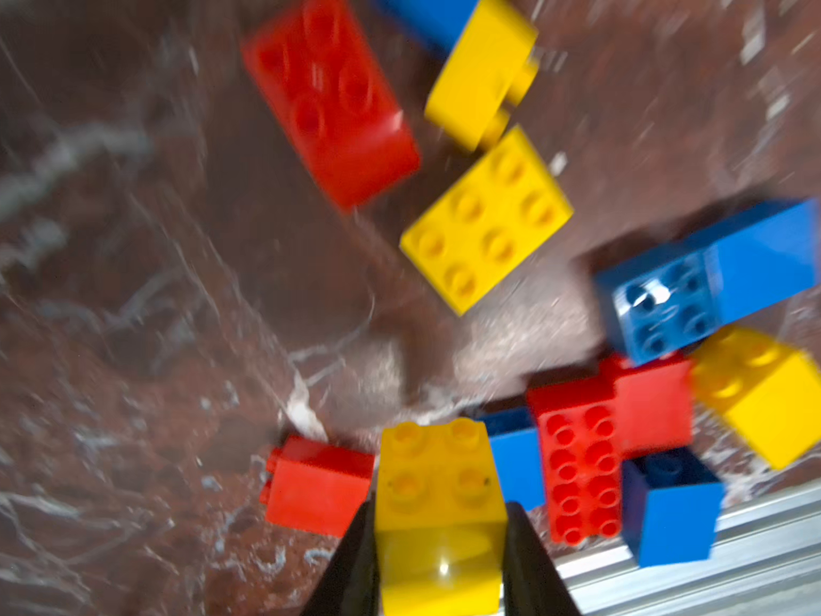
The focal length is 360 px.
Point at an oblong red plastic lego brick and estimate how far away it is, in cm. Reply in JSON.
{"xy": [311, 63], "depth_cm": 9.9}
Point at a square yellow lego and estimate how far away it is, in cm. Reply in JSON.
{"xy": [503, 209], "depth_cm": 11.5}
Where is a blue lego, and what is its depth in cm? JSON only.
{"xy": [674, 492], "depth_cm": 14.0}
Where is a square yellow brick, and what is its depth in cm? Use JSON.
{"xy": [759, 381], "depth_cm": 12.9}
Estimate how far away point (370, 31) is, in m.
0.116
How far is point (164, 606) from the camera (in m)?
0.183
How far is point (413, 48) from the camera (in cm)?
11.8
